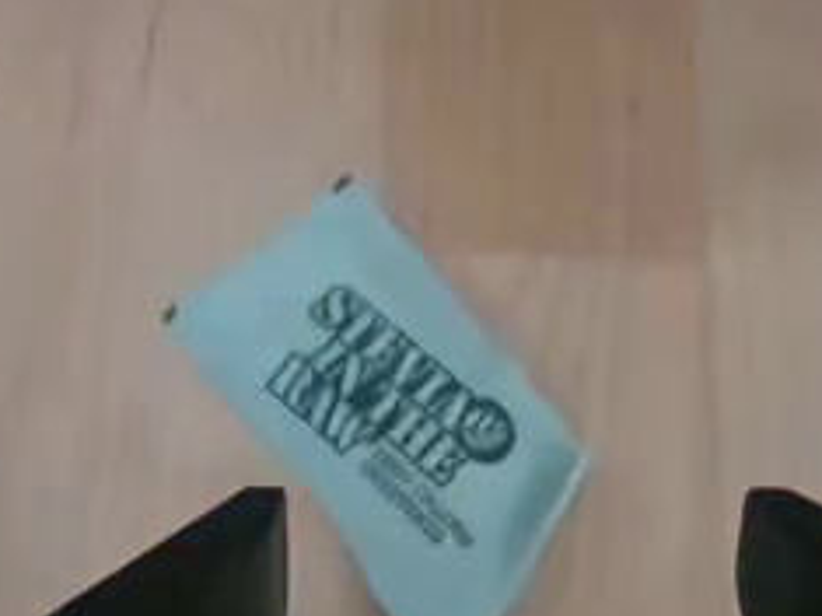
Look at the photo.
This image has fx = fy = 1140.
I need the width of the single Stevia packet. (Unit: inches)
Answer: 1.3 inches
